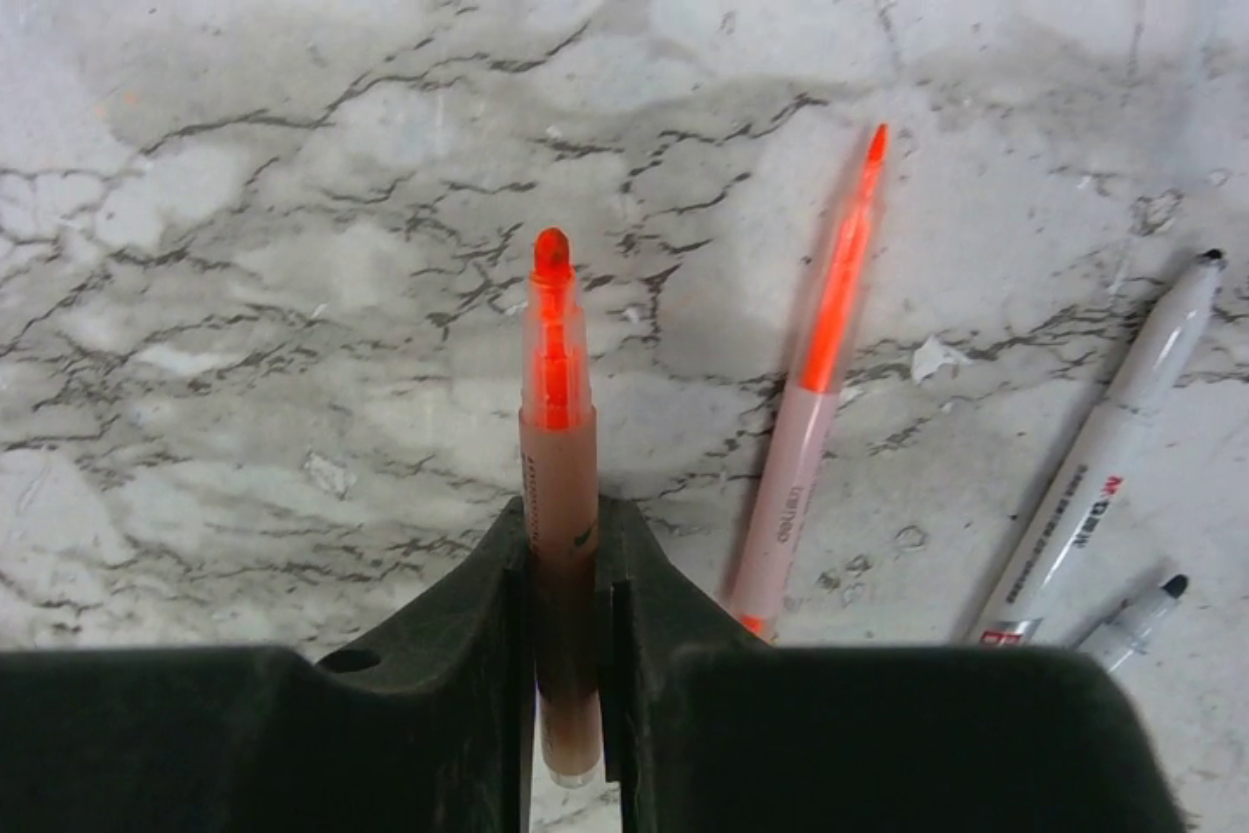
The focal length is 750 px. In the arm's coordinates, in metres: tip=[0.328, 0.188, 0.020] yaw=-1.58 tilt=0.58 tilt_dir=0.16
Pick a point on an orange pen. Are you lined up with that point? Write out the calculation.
Orange pen: at (559, 434)
Spot straight below the gripper: (579, 500)
Error right in the image ≈ 0.004 m
Error up in the image ≈ 0.029 m
Image right, in the arm's axes = (cos(yaw), sin(yaw)) = (cos(-1.58), sin(-1.58)) = (-0.009, -1.000)
Image up, in the arm's axes = (-sin(yaw), cos(yaw)) = (1.000, -0.009)
Move = error right * image right + error up * image up = 0.004 * (-0.009, -1.000) + 0.029 * (1.000, -0.009) = (0.029, -0.004) m
New position = tip + move = (0.328, 0.188) + (0.029, -0.004) = (0.357, 0.184) m
Distance to move = sqrt(0.029^2 + (-0.004)^2) = 0.029 m
Lined up (within 0.02 m)? 0.029 >= 0.02, so no
